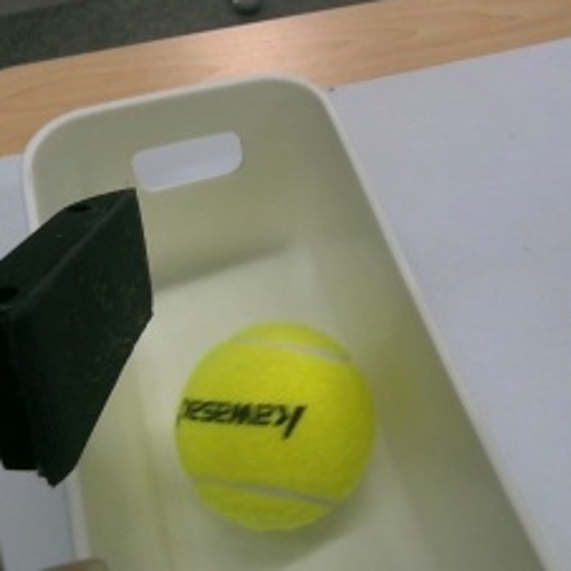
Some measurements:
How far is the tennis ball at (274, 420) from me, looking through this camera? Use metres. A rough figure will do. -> Roughly 0.15 metres.
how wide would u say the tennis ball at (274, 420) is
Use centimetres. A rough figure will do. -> That'd be about 6 centimetres.
